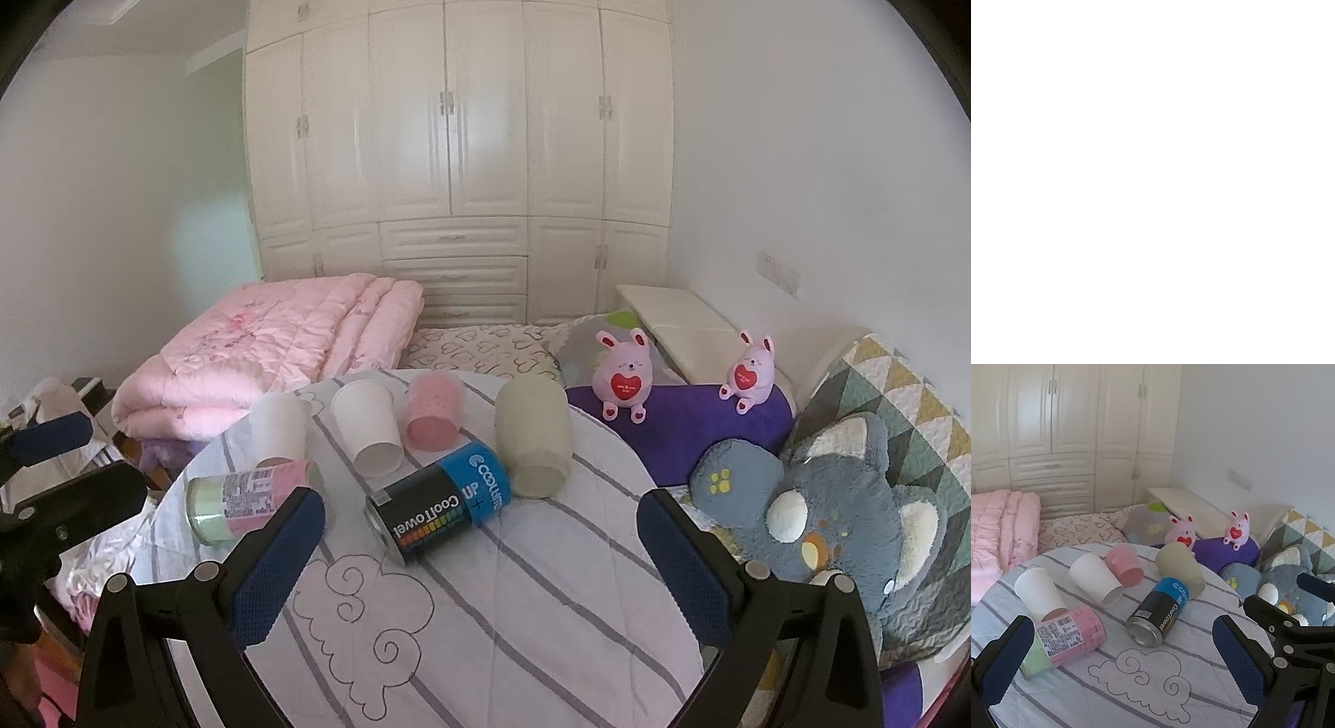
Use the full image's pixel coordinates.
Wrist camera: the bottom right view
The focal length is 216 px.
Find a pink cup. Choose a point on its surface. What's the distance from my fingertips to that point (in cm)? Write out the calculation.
Where the fingertips would meet: at (1121, 610), depth: about 13.1 cm
Pink cup: at (1125, 566), depth: about 40.2 cm
Forward = object depth - fingertip depth = 40.2 - 13.1 = 27.1 cm
Right of the fingertips: about 0.7 cm
Down from the fingertips: about -1.4 cm
Distance = sqrt(forward^2 + right^2 + down^2) = sqrt(27.1^2 + 0.7^2 + (-1.4)^2) = 27.1 cm
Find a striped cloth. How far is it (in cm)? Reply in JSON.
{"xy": [1127, 709], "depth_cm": 22.6}
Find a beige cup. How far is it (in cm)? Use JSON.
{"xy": [1181, 569], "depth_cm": 38.7}
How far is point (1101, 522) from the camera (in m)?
1.573
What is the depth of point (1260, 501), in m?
1.092
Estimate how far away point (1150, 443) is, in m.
1.870
